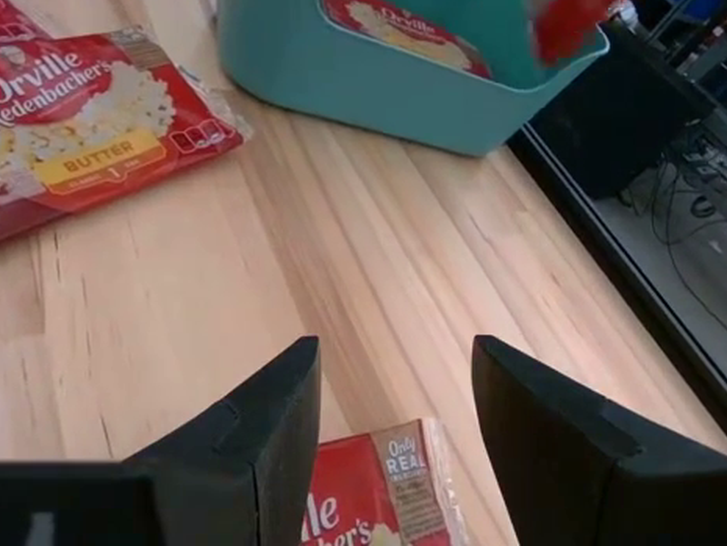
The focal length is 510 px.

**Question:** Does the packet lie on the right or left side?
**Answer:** left

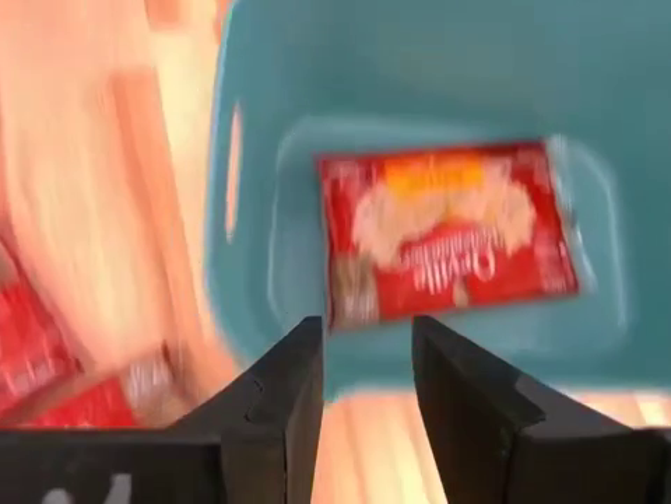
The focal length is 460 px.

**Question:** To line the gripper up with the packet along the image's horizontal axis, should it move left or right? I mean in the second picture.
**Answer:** right

